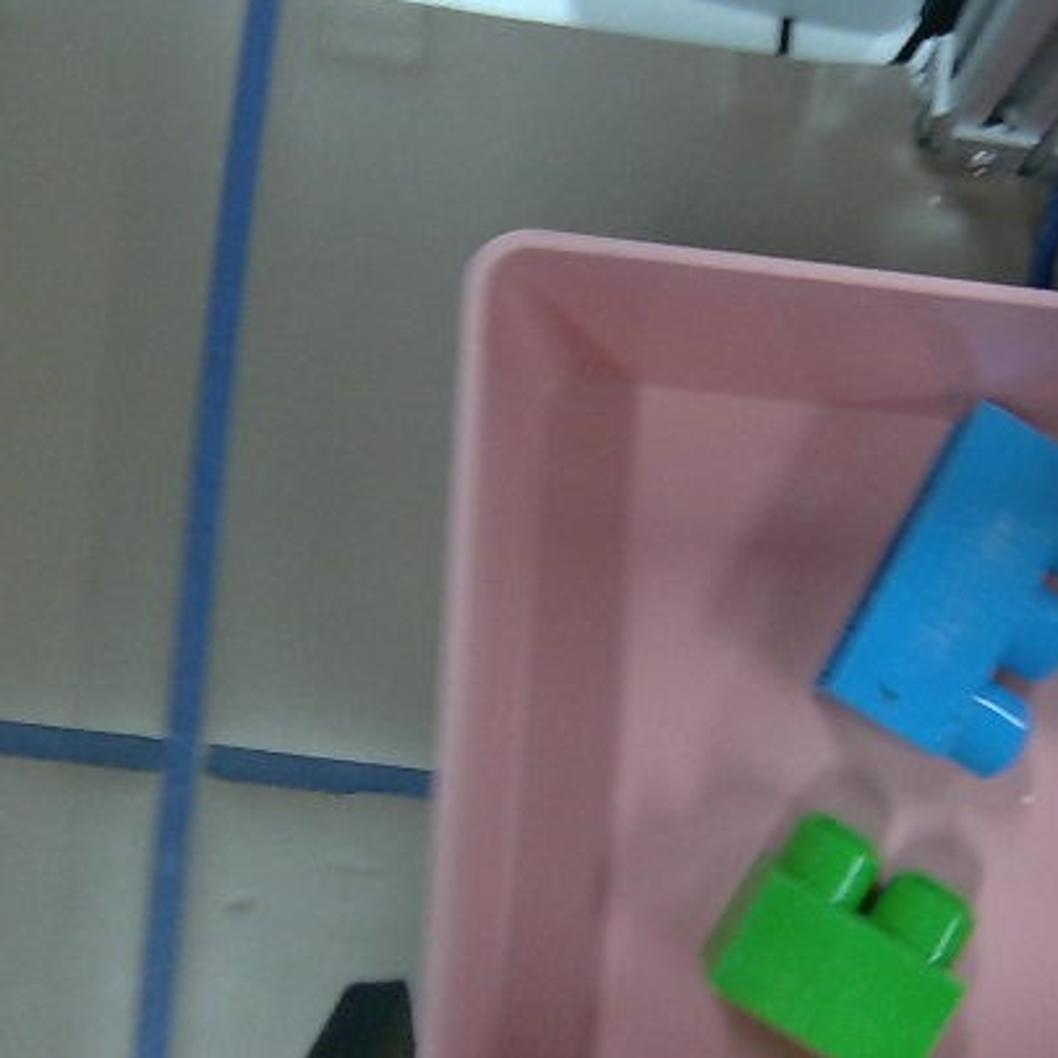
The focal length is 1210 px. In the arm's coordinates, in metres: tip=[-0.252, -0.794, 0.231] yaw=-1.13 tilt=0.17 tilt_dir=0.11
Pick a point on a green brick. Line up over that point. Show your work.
Green brick: at (826, 957)
Going straight down, the gripper lands at: (698, 783)
Error right in the picture ~ 0.036 m
Error up in the picture ~ -0.048 m
Picture right, in the arm's axes = (cos(yaw), sin(yaw)) = (cos(-1.13), sin(-1.13)) = (0.427, -0.904)
Picture up, in the arm's axes = (-sin(yaw), cos(yaw)) = (0.904, 0.427)
Move = error right * picture right + error up * picture up = 0.036 * (0.427, -0.904) + (-0.048) * (0.904, 0.427) = (-0.028, -0.053) m
Goal = tip + move = (-0.252, -0.794) + (-0.028, -0.053) = (-0.280, -0.847) m
Length of the move = sqrt((-0.028)**2 + (-0.053)**2) = 0.060 m
Lined up already (within 0.02 m)? 0.060 >= 0.02, so no
